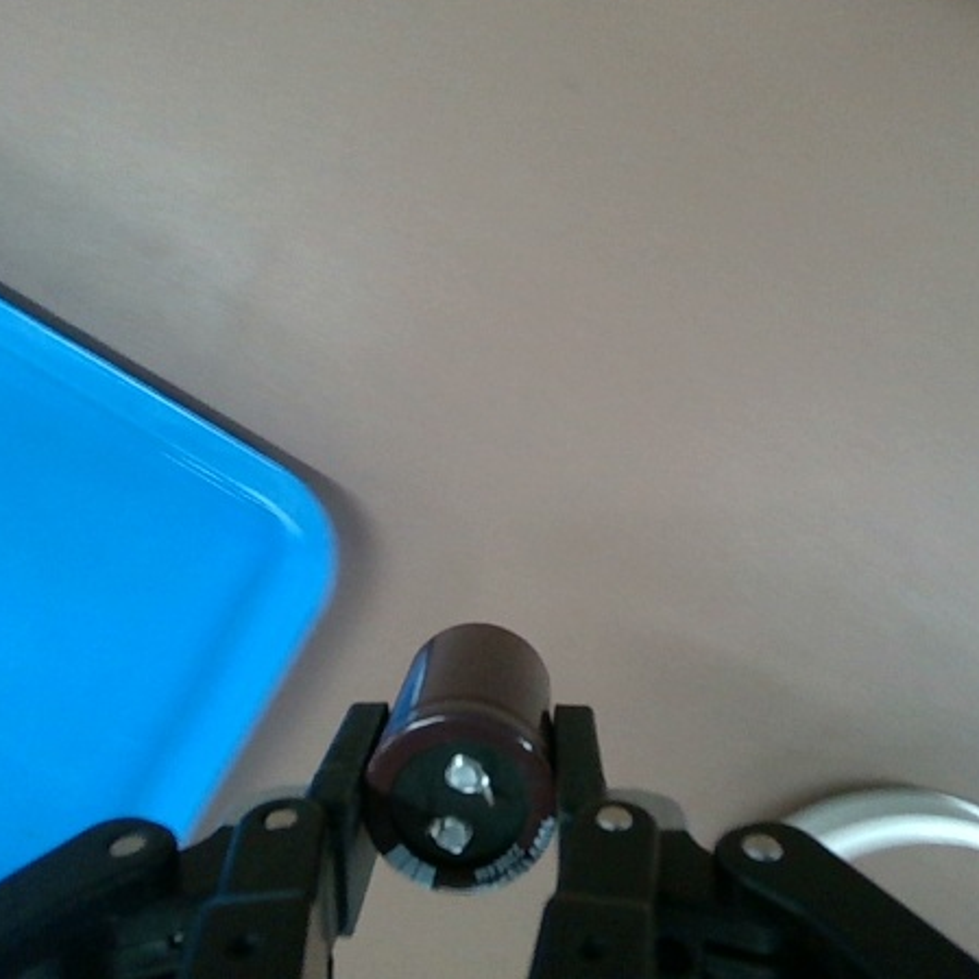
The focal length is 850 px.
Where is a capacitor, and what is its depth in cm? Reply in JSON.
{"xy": [465, 744], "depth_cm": 13.0}
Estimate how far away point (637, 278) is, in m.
0.319
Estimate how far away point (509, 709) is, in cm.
13.6
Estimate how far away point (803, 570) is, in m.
0.326
